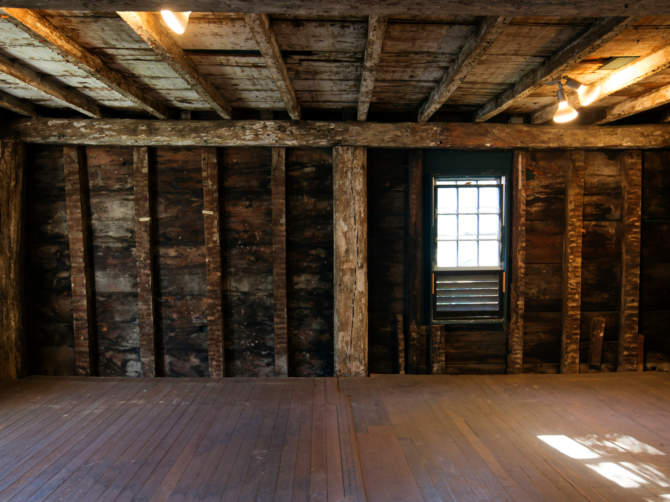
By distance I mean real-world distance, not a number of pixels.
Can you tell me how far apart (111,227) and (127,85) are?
137 cm

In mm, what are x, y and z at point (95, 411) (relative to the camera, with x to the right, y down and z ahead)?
(-1766, 1183, 2439)

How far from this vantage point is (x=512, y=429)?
233cm

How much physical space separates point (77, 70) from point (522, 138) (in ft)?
11.4

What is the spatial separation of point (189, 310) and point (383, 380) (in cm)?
189

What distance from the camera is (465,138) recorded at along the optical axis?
9.98 feet

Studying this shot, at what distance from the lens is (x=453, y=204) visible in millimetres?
3314

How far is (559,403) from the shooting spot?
8.89 ft

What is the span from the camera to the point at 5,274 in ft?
9.45

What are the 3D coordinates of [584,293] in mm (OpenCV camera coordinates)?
(2385, 409, 3379)

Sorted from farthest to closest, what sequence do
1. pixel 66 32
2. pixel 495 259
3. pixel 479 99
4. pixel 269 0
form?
1. pixel 495 259
2. pixel 479 99
3. pixel 66 32
4. pixel 269 0

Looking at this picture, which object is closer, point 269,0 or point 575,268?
point 269,0

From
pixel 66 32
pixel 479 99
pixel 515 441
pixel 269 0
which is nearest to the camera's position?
pixel 269 0

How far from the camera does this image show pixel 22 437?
2.11m

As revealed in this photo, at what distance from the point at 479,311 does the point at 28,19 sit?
3754mm

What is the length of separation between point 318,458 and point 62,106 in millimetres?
3419

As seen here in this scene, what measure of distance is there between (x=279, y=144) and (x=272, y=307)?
4.83 feet

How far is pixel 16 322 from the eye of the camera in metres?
2.93

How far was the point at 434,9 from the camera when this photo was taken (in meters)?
1.34

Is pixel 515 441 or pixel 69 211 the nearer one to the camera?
pixel 515 441

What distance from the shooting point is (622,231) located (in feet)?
10.9

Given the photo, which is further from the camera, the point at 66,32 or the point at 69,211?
the point at 69,211

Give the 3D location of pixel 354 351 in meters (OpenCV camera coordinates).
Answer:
(0.17, 0.89, 3.04)
